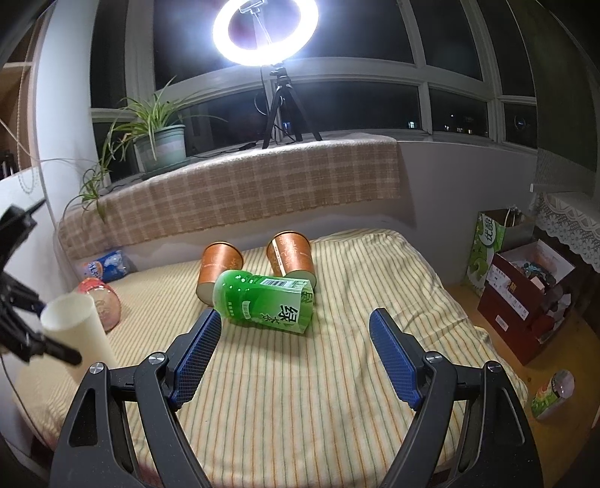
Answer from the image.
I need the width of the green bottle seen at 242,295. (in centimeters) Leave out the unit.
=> 5.6
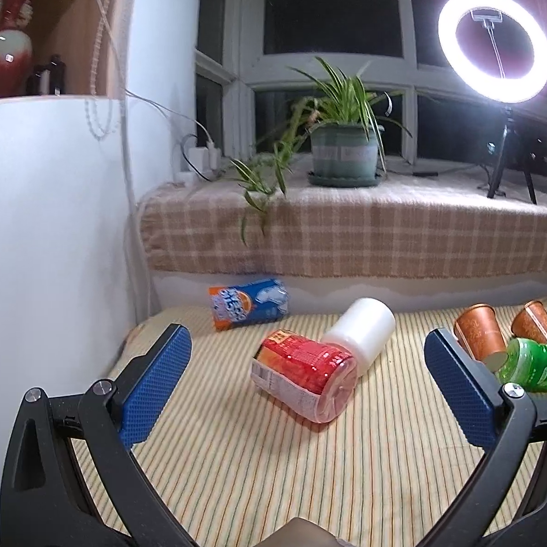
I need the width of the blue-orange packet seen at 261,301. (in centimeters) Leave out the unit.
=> 6.3
